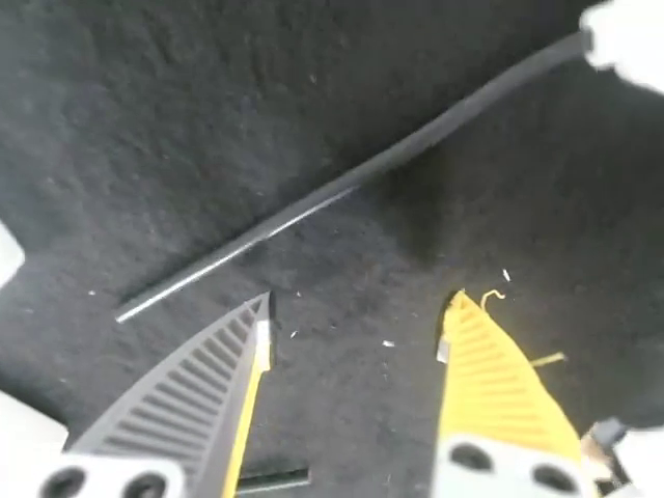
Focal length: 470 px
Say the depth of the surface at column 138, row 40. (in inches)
about 4.1 inches

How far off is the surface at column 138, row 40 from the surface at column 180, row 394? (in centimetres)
about 7.7 centimetres

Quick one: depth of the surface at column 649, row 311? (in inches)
about 5.8 inches

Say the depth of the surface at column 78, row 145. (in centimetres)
about 11.5 centimetres

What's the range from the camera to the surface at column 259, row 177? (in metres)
about 0.121 metres

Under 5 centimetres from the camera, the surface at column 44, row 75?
no

